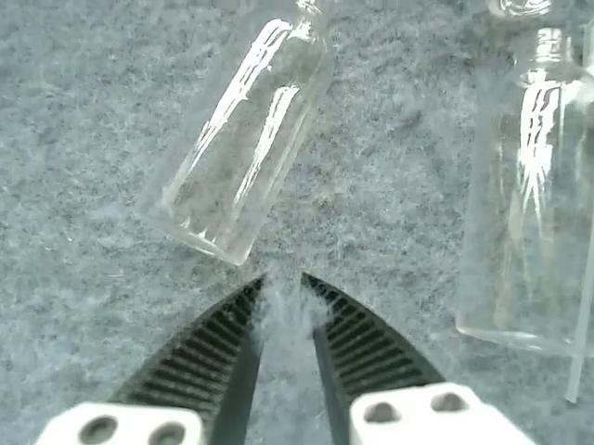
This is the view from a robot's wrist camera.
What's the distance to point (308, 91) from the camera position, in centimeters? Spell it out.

Eighteen centimetres

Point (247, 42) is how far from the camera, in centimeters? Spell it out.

Nineteen centimetres

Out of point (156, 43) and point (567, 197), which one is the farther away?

Point (156, 43)

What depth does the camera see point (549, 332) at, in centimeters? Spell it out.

Fifteen centimetres

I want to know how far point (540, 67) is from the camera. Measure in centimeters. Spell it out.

Sixteen centimetres

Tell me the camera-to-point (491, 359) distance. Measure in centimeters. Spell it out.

Fifteen centimetres

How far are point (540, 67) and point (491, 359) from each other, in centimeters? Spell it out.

Eleven centimetres

